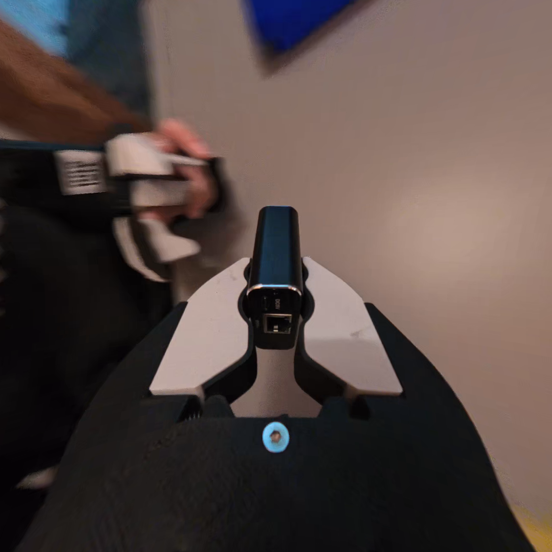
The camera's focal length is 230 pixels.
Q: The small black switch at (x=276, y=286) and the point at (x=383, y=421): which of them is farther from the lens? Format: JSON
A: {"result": "small black switch at (x=276, y=286)"}
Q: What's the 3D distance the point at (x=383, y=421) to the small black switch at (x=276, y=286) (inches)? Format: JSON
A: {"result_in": 2.0}
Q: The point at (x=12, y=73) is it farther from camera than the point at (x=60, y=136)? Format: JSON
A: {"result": false}
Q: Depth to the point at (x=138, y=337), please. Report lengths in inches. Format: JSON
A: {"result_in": 12.8}
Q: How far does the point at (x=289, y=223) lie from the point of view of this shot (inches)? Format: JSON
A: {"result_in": 4.4}
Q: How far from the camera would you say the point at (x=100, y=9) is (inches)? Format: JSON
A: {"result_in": 92.3}
